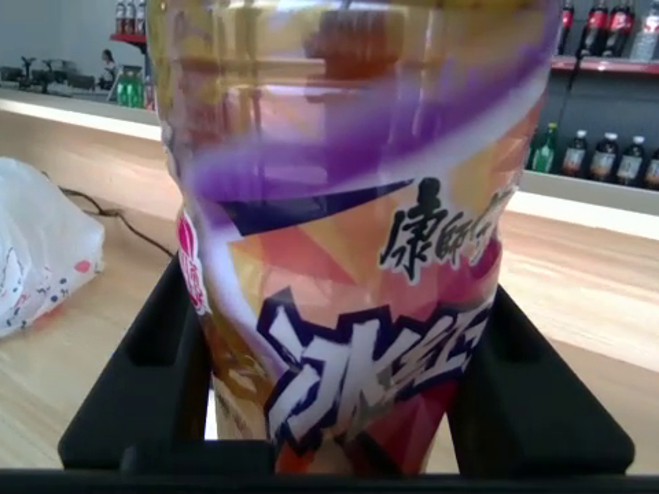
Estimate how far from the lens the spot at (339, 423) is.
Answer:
0.080 meters
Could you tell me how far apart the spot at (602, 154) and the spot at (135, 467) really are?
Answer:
1.960 meters
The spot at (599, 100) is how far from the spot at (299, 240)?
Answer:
1.965 meters
